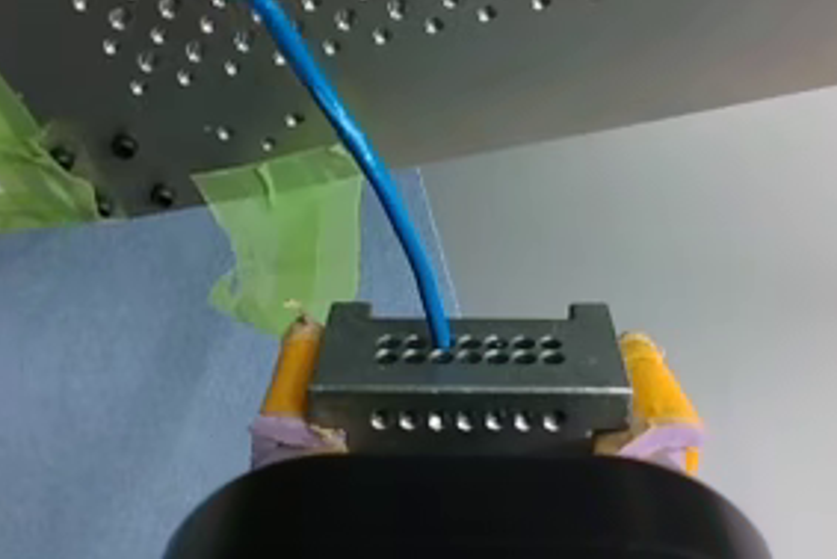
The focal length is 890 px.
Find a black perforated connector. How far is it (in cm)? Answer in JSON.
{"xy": [465, 397], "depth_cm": 11.2}
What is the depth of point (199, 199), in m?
0.397
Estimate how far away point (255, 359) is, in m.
0.575
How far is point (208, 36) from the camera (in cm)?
33.3
